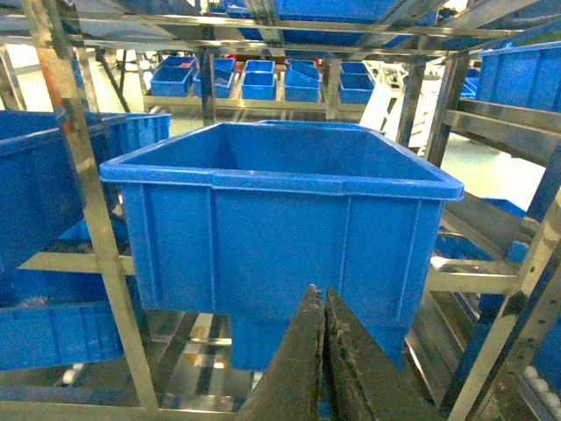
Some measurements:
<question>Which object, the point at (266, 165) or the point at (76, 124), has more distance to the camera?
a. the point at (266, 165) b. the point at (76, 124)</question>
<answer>a</answer>
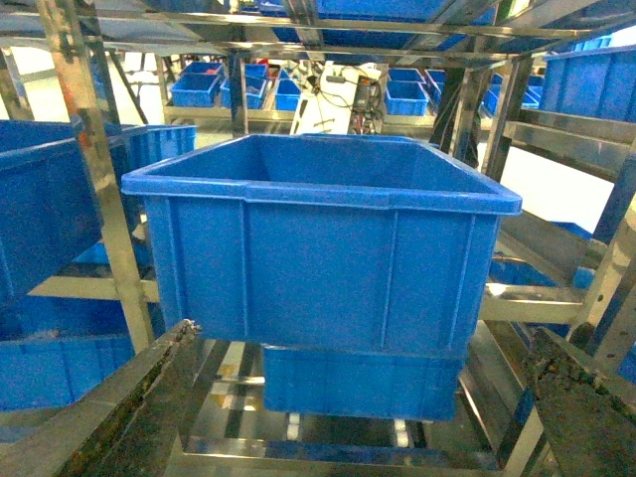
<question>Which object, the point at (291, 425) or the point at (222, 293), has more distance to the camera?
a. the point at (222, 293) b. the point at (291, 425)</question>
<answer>b</answer>
